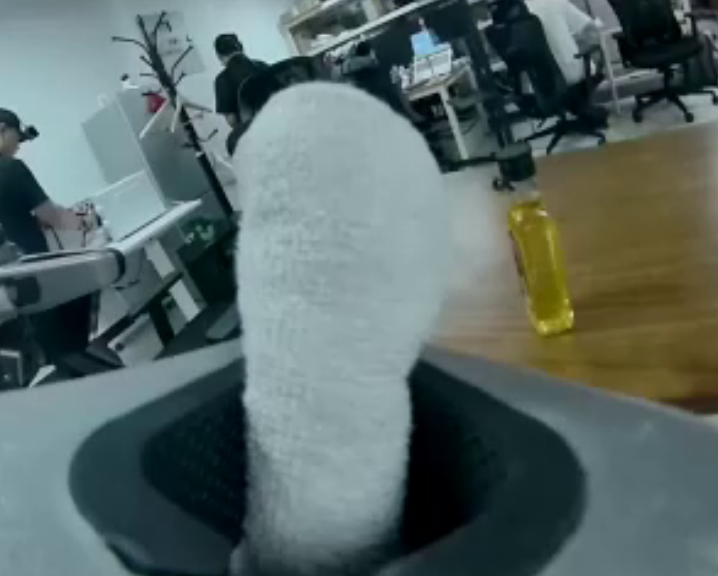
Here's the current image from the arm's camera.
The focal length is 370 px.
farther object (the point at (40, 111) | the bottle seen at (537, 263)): the point at (40, 111)
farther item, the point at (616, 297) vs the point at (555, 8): the point at (555, 8)
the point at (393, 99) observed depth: 7.9 ft
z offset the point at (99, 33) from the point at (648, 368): 5.6 ft
